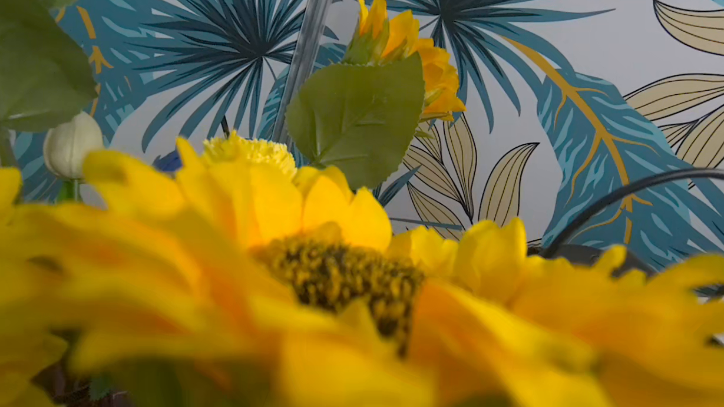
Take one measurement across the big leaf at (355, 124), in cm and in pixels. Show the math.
Physical span ≈ 7.5 cm
Edge pixels: (290, 133), (419, 117)
Span in pixels = √((419 − 290)² + (133 − 117)²) = 130 px
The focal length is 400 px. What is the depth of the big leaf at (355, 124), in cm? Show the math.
Depth = focal length × physical span / span in pixels = 400 × 7.5 / 130 = 23.1 cm
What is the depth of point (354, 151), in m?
0.23
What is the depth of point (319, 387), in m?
0.07
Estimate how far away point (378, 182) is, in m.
0.24
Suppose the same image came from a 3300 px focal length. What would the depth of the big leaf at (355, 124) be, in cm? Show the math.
Depth = focal length × physical span / span in pixels = 3300 × 7.5 / 130 = 190.4 cm
